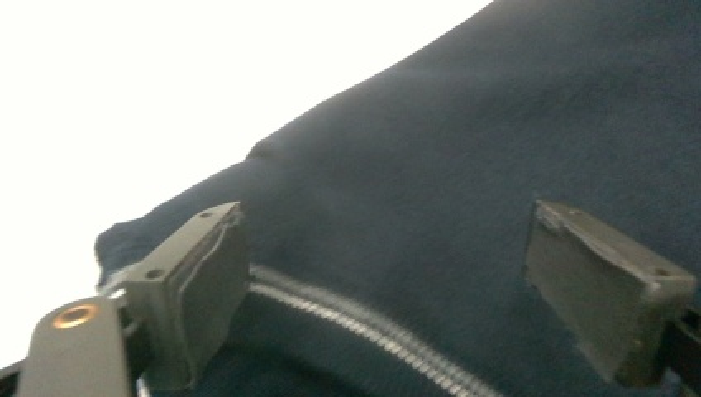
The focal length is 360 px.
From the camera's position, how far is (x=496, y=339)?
0.11m

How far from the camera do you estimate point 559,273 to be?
0.09 metres

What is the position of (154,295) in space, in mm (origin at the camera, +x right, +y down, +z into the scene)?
(-35, 18, 64)

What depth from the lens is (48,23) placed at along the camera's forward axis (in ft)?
0.90

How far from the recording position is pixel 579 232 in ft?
0.26

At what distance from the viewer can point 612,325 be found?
0.228 ft

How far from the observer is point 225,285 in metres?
0.09

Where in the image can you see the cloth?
(462, 166)

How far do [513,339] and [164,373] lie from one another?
93mm

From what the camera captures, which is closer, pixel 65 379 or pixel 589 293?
pixel 65 379

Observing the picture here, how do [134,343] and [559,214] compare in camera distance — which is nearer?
[134,343]

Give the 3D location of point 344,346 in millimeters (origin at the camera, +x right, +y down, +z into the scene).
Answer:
(-1, 42, 100)

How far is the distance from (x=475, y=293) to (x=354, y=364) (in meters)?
0.05

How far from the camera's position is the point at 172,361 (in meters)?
0.07

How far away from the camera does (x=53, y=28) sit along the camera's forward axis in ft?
0.89

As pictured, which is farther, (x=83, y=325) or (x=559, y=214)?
(x=559, y=214)

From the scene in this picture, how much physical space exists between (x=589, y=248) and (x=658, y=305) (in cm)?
1.6
